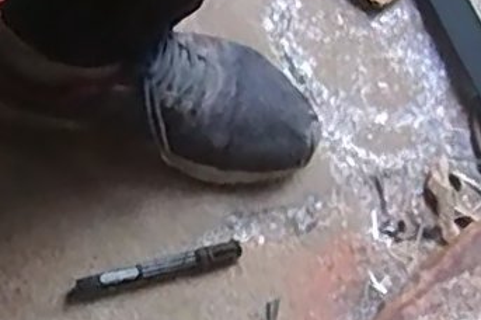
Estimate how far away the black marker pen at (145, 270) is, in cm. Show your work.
Edges: (65, 296), (242, 249)
Real size across the view ≈ 14.0 cm
Size in pixels = √((242 − 65)² + (296 − 249)²) = 183 px
Focal length ≈ 820 px
Distance = focal length × real size / size in pixels = 820 × 14.0 / 183 = 62.7 cm
